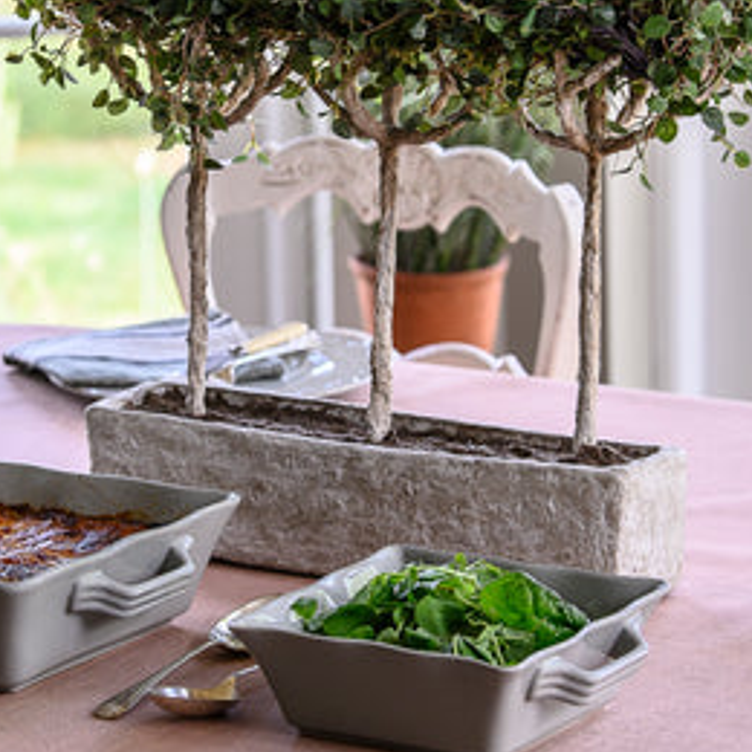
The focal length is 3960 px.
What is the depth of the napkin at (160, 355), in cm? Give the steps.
Edges: (3, 360), (248, 334)
True size across the line of sight: about 20.8 cm
Size in the image = sqrt((248 - 3)^2 + (360 - 334)^2) = 246 px
Distance from the camera = focal length * true size / size in the image = 3960 * 20.8 / 246 = 334.8 cm
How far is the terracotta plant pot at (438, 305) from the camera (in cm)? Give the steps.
Edges: (358, 306), (502, 305)
True size across the line of sight: about 17.6 cm
Size in the image = sqrt((502 - 358)^2 + (306 - 305)^2) = 144 px
Distance from the camera = focal length * true size / size in the image = 3960 * 17.6 / 144 = 484.0 cm
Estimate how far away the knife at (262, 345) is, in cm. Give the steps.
Edges: (211, 374), (310, 327)
True size across the line of sight: about 9.1 cm
Size in the image = sqrt((310 - 211)^2 + (374 - 327)^2) = 110 px
Distance from the camera = focal length * true size / size in the image = 3960 * 9.1 / 110 = 327.6 cm
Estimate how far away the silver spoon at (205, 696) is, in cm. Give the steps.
Edges: (151, 700), (259, 673)
True size across the line of sight: about 7.1 cm
Size in the image = sqrt((259 - 151)^2 + (700 - 673)^2) = 111 px
Distance from the camera = focal length * true size / size in the image = 3960 * 7.1 / 111 = 253.3 cm
